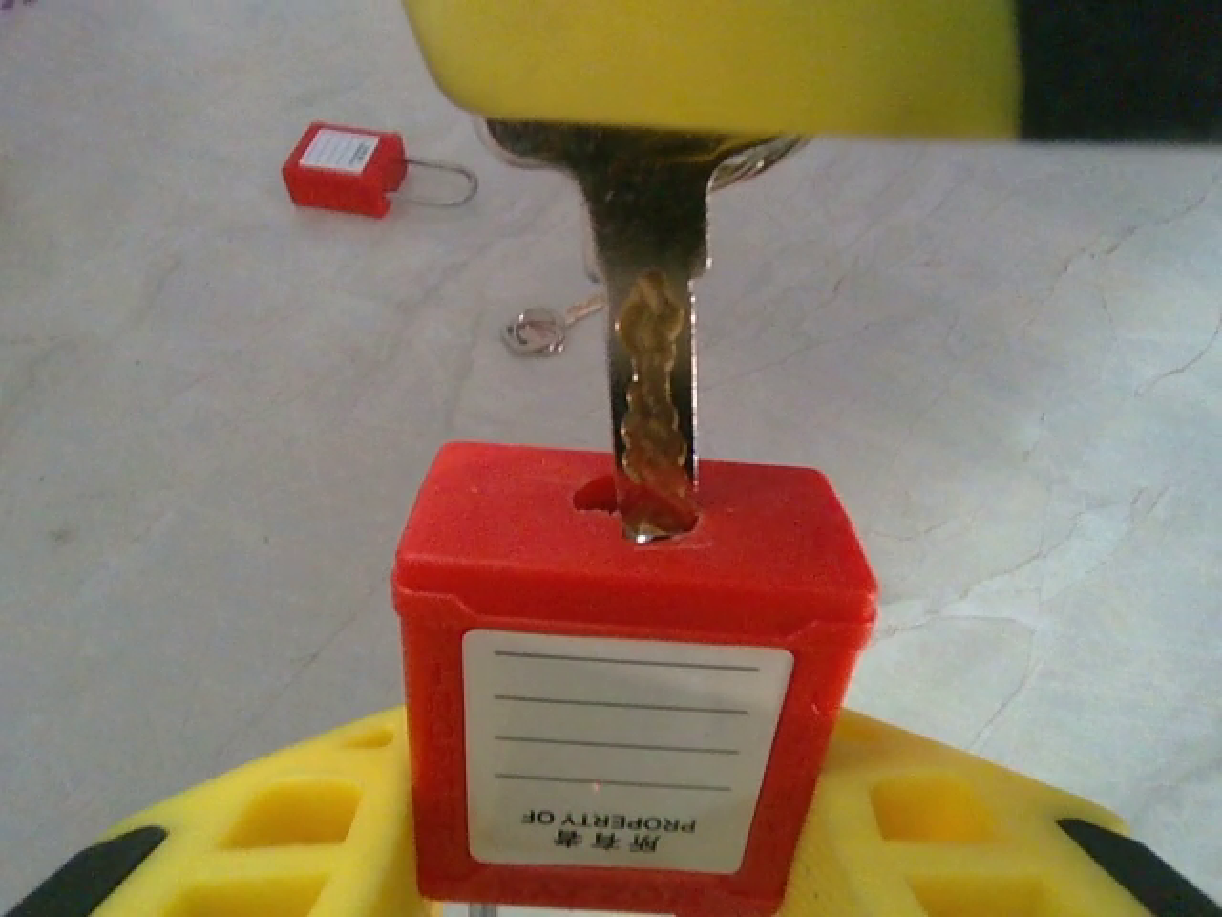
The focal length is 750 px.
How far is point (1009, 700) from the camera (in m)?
0.24
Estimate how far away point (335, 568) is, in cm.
25.8
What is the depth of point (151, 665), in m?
0.24
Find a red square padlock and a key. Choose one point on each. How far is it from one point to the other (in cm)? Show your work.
Red square padlock: at (625, 705), depth ≈ 6.4 cm
Key: at (642, 180), depth ≈ 5.5 cm
Difference across the image ≈ 4.2 cm
Depth difference = 6.4 - 5.5 = 0.9 cm
Total distance = sqrt(difference across the image^2 + depth difference^2) = sqrt(4.2^2 + 0.9^2) = 4.3 cm
